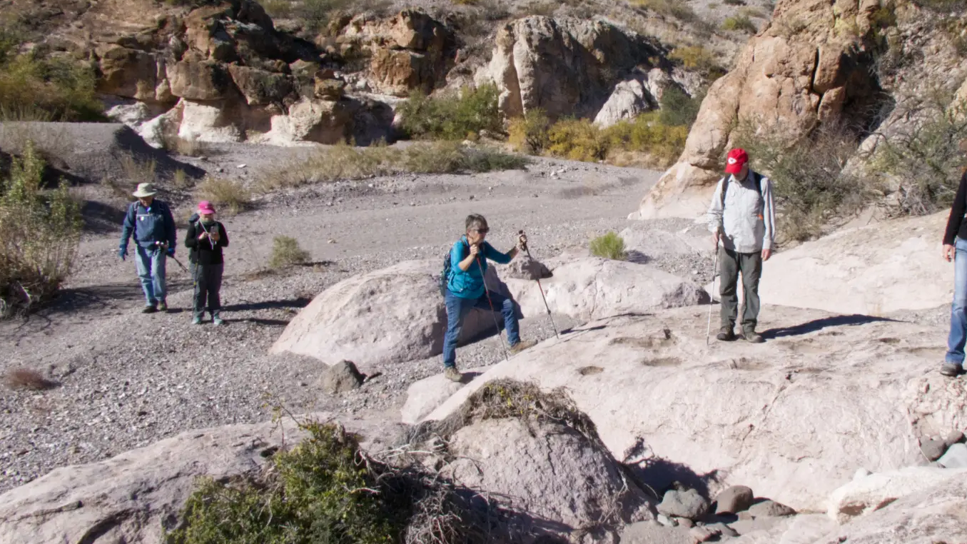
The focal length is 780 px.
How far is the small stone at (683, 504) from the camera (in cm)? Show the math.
Opposite edges: (657, 505), (708, 513)
True size ≈ 26.9 cm
Size in pixels = √((708 − 657)² + (513 − 505)²) = 52 px
Distance from the camera = focal length × true size / size in pixels = 780 × 26.9 / 52 = 403.5 cm
